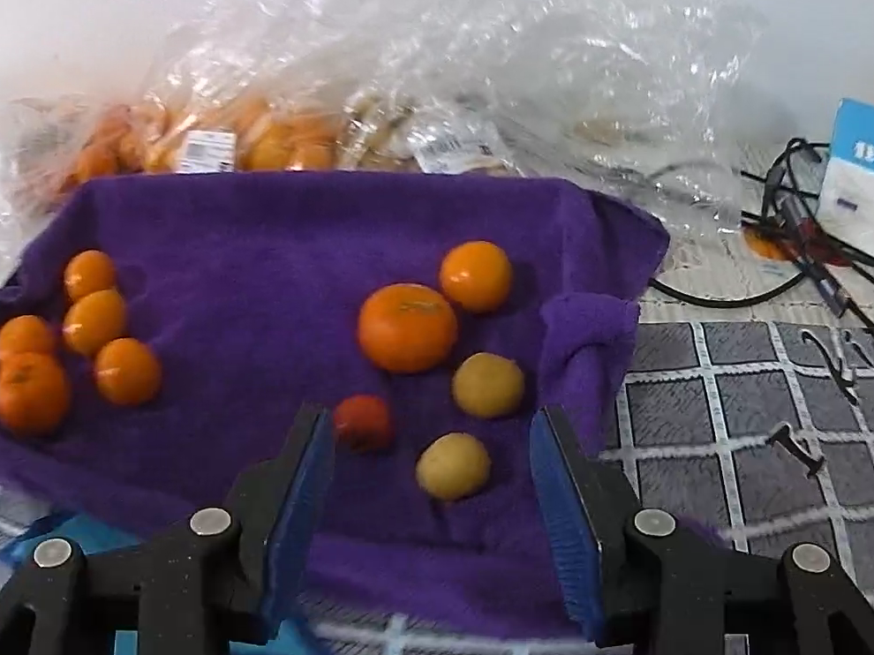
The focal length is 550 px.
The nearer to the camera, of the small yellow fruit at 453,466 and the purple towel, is the small yellow fruit.
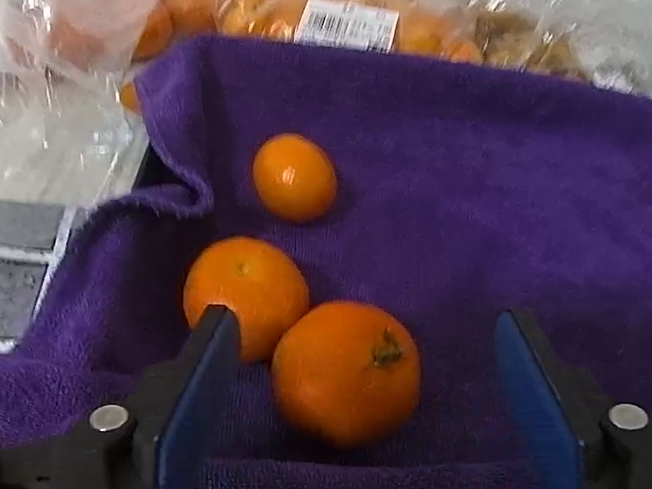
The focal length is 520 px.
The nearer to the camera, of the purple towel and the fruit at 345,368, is the fruit.
